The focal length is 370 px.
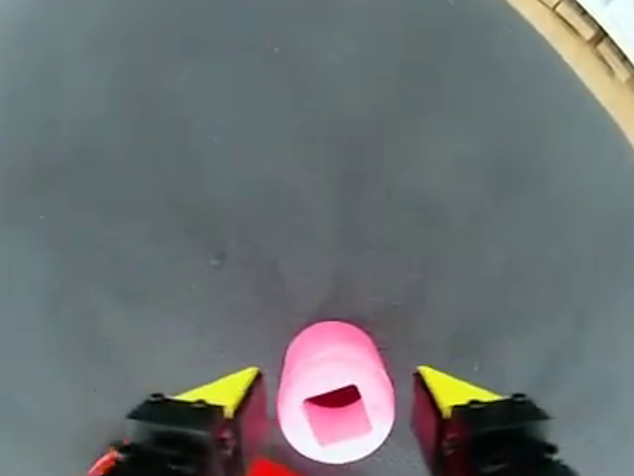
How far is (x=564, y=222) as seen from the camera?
14.4 cm

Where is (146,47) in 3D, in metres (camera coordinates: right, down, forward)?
(-0.090, -0.098, 0.154)

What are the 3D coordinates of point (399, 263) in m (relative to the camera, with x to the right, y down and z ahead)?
(0.033, 0.010, 0.145)

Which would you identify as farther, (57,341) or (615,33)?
(615,33)

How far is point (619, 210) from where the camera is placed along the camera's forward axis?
0.144 metres

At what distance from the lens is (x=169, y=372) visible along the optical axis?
14.3cm

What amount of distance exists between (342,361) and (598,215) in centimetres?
15.1

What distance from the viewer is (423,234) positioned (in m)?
0.145

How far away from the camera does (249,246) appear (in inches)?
5.76

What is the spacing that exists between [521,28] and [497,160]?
0.282 ft

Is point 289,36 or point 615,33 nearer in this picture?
point 289,36

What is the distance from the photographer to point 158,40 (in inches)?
6.09

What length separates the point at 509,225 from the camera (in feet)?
0.475

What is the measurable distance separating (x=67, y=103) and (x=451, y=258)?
0.209 m

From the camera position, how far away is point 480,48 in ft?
0.495

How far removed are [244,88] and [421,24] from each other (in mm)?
92

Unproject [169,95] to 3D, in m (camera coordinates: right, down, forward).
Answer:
(-0.071, -0.067, 0.152)

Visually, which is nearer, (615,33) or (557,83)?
(557,83)

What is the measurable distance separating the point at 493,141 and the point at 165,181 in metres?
0.148

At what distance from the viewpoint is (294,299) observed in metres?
0.145

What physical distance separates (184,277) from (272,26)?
0.402ft
